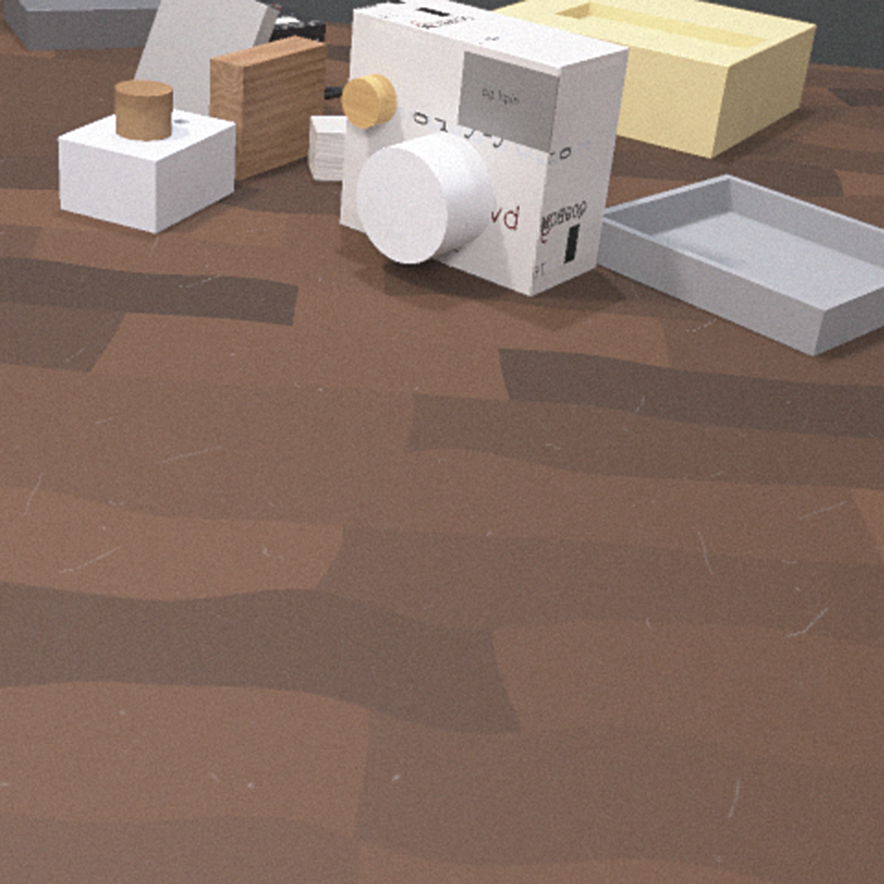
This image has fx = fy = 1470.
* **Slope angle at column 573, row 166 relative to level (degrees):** 90
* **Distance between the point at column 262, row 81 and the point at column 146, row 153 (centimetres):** 9.3
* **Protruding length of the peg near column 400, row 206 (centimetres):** 3.1
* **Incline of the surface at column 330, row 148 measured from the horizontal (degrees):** 90
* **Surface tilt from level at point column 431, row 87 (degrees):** 90
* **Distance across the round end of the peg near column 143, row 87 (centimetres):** 2.5
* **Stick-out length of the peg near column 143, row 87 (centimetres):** 2.0
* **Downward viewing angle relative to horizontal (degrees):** 29
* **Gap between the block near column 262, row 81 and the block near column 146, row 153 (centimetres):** 1.6
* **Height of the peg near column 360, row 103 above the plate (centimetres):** 1.2
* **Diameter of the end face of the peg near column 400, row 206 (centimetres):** 4.8
